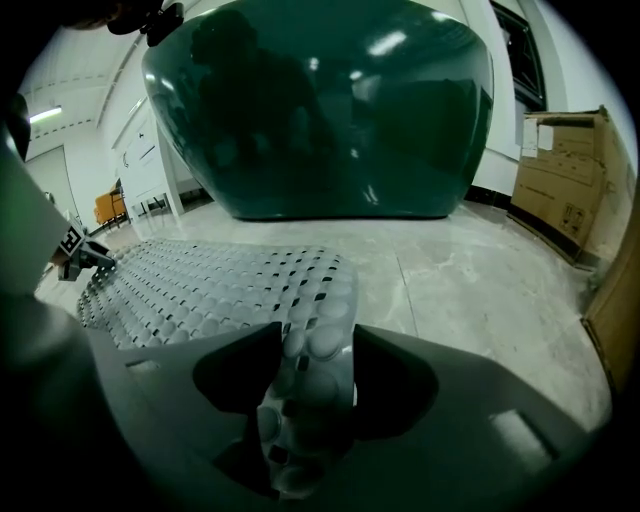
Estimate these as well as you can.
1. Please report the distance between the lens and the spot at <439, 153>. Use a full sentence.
Looking through the camera, the spot at <439, 153> is about 23.2 cm away.
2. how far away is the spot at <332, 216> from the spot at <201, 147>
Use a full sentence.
The actual distance between the spot at <201, 147> and the spot at <332, 216> is close to 36.0 cm.
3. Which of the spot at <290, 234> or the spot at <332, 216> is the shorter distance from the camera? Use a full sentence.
Between the spot at <290, 234> and the spot at <332, 216>, the one closer to the camera is the spot at <290, 234>.
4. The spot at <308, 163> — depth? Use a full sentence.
The camera depth at the spot at <308, 163> is 28.0 cm.
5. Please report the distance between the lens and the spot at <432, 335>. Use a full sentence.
Measured from the camera, the spot at <432, 335> is 12.0 cm away.
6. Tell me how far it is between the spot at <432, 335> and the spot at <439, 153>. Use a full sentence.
The segment joining the spot at <432, 335> and the spot at <439, 153> has a length of 34.0 cm.
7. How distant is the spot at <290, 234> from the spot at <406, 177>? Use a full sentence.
As the crow flies, the spot at <406, 177> to the spot at <290, 234> is 28.4 cm.
